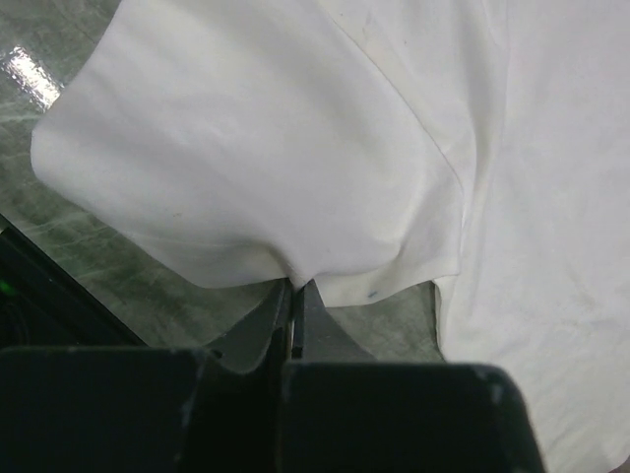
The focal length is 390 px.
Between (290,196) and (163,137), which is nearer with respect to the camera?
(163,137)

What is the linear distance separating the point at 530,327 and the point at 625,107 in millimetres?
167

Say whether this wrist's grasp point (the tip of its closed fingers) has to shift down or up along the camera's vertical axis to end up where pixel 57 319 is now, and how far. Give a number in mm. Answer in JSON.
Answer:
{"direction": "down", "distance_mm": 22}

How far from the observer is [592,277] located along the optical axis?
0.977 ft

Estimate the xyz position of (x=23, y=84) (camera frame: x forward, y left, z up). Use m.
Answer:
(0.158, 0.120, 0.064)

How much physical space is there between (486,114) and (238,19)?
0.14 metres

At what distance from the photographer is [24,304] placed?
17.5cm

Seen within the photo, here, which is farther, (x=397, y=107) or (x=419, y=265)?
(x=419, y=265)

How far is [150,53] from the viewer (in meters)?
0.16

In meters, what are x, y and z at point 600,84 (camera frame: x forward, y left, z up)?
(0.245, -0.185, 0.099)

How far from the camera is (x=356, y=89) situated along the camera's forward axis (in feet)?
0.61

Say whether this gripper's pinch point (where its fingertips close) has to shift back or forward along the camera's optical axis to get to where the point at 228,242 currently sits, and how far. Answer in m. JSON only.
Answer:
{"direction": "forward", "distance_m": 0.032}

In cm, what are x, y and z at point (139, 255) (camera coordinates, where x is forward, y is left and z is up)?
(19.3, 8.8, -0.8)

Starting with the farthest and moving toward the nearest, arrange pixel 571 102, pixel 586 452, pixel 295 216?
pixel 586 452 > pixel 571 102 > pixel 295 216

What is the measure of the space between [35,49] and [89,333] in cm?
13.1

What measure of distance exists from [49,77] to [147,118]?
0.140 feet

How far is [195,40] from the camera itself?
0.541ft

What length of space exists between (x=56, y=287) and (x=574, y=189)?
320mm

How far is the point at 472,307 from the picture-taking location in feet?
0.89

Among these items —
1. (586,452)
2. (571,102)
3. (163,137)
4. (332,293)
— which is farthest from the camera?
(586,452)

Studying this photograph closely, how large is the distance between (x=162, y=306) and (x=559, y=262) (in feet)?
0.90

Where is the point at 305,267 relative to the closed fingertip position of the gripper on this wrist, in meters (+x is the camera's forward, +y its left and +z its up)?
(0.034, -0.002, 0.004)

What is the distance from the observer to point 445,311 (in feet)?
0.86

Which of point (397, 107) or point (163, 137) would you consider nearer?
point (163, 137)

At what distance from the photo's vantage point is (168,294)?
0.666 feet

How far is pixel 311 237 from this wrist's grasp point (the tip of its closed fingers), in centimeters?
4.6

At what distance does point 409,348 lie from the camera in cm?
26.4
